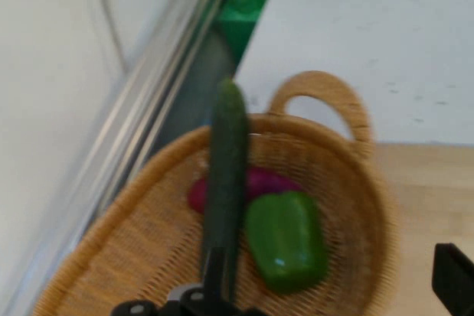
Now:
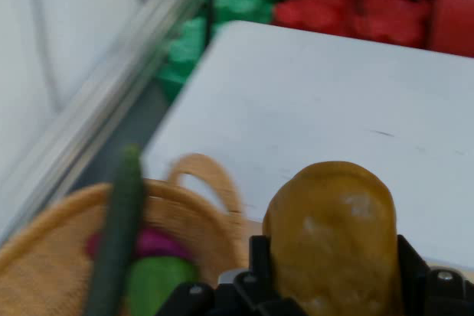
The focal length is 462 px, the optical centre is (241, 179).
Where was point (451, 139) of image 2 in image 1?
out of view
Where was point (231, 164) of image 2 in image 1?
hidden
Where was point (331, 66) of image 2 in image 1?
out of view
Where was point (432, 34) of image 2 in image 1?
out of view
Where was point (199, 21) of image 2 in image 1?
out of view
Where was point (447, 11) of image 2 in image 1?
out of view
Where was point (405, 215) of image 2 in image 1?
out of view
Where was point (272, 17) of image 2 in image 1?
out of view
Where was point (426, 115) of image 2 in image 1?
out of view
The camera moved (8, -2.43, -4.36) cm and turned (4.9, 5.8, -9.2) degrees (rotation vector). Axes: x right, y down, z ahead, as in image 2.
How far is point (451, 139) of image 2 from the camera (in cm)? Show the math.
Match in image 1: out of view, so can't triangulate
Depth by eye ~ 58.1 cm
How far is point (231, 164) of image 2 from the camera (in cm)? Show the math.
Match in image 1: hidden, so can't triangulate
Depth by eye ~ 60.9 cm
